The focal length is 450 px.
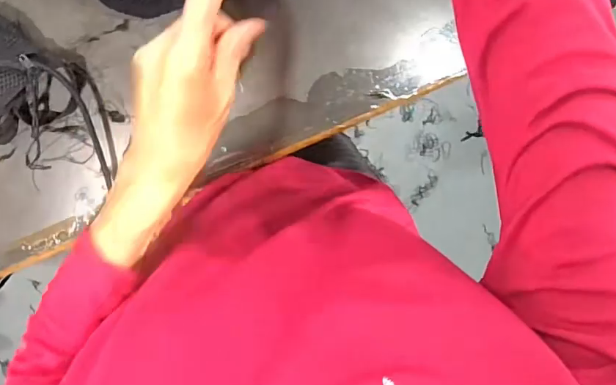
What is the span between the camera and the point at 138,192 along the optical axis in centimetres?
25.3

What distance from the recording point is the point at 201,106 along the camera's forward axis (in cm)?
24.4

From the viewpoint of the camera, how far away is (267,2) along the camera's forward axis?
37.7cm

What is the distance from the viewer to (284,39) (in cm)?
38.8

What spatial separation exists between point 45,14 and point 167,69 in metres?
0.204

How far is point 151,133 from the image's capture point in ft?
0.792

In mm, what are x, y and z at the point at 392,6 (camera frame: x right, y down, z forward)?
(91, -174, 407)

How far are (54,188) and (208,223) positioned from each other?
15.9cm

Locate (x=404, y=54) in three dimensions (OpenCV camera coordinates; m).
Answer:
(0.100, -0.129, 0.418)

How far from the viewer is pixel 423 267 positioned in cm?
23.3

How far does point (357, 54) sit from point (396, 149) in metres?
0.880

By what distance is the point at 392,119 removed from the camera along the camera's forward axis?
4.058 feet

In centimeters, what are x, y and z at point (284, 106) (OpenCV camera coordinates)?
(-1.9, -7.7, 40.3)

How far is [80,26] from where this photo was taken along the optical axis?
0.337m

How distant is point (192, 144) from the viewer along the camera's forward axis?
250 millimetres
